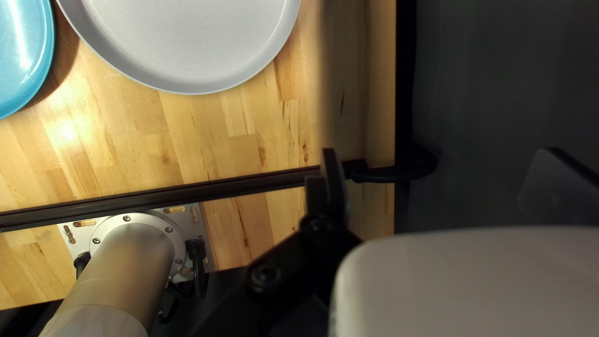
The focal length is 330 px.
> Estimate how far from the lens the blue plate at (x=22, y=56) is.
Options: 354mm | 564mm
354mm
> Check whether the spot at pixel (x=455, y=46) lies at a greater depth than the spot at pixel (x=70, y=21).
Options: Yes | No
Yes
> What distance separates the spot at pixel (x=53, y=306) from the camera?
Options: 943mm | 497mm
497mm
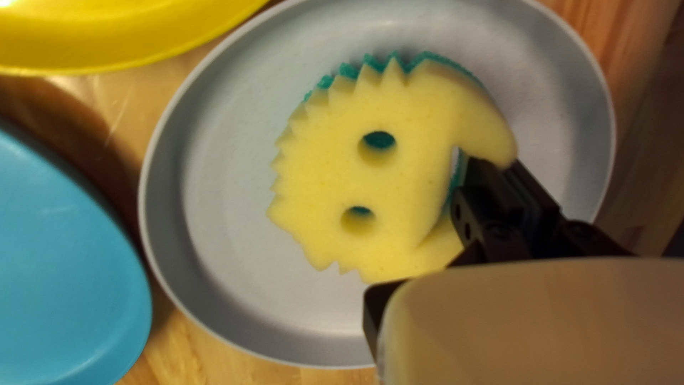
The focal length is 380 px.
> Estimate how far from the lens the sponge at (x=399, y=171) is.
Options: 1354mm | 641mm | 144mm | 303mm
144mm
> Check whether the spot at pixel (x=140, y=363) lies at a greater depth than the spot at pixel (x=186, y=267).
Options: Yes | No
Yes
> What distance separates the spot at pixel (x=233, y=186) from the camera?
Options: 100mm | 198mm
198mm
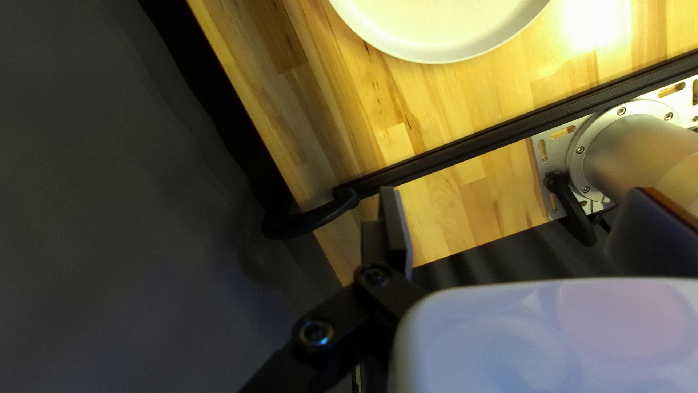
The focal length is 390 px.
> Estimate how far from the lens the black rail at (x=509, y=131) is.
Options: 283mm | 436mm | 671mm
436mm
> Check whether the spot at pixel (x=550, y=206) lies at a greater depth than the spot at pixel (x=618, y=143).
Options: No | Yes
Yes
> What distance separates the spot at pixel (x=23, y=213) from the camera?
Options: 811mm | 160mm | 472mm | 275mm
275mm
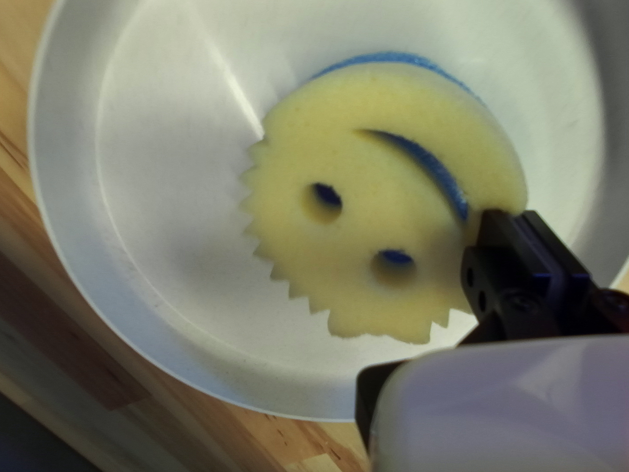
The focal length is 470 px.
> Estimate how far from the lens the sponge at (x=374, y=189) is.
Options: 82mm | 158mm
158mm
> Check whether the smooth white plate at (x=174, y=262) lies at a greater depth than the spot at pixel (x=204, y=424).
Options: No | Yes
No
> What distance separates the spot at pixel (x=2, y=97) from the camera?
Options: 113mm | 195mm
195mm
